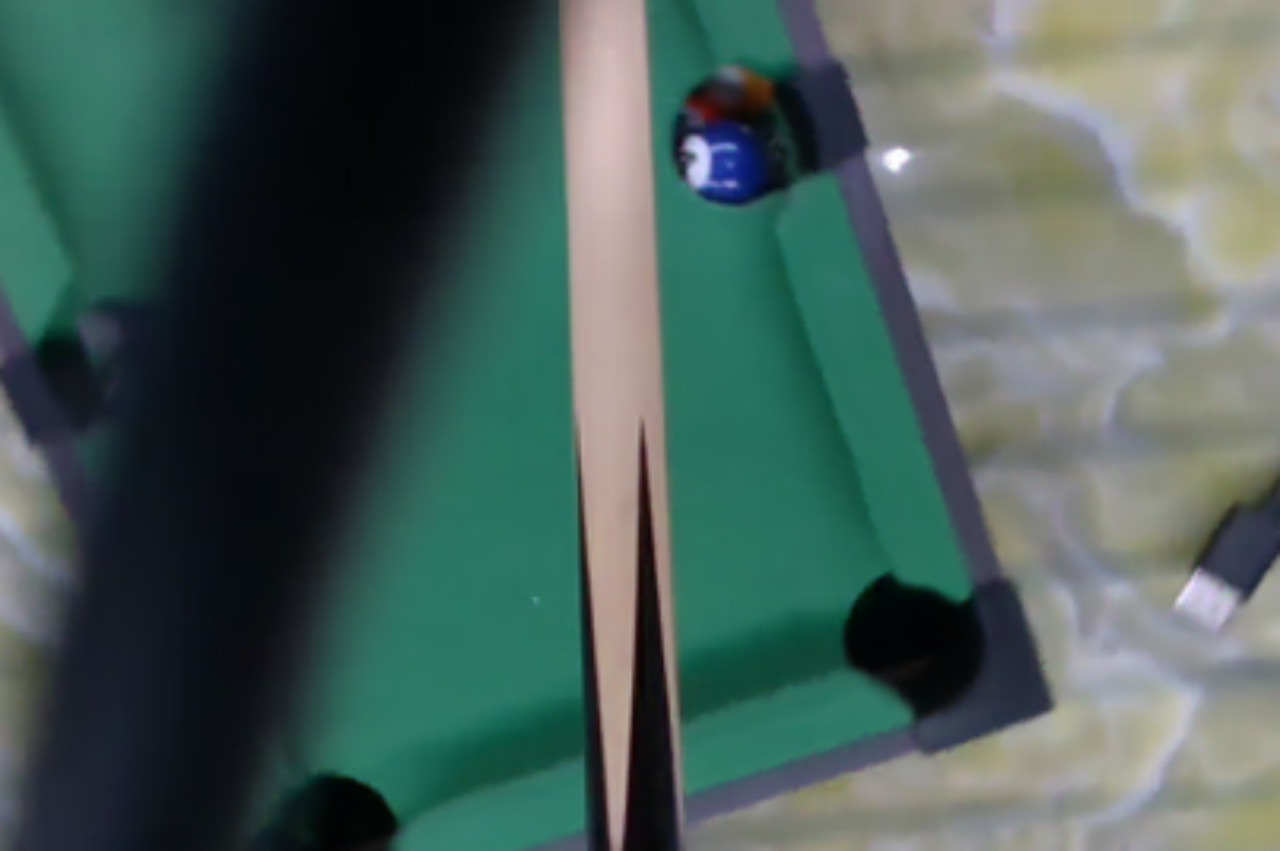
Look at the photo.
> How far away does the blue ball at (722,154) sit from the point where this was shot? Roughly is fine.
39 centimetres
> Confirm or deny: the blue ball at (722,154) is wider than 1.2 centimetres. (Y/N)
Y
